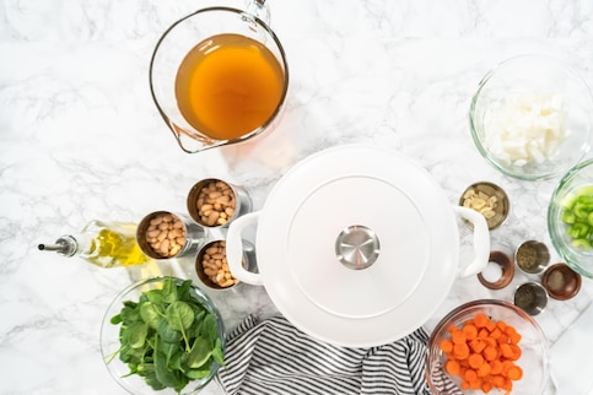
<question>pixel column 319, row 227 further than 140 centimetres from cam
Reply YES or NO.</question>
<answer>NO</answer>
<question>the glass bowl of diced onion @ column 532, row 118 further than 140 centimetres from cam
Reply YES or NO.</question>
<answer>NO</answer>
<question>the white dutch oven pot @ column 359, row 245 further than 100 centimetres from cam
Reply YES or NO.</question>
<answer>NO</answer>
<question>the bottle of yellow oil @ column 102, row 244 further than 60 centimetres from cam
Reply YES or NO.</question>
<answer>YES</answer>
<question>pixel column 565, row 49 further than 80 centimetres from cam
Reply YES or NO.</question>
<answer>YES</answer>
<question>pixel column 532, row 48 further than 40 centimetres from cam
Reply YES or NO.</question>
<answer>YES</answer>
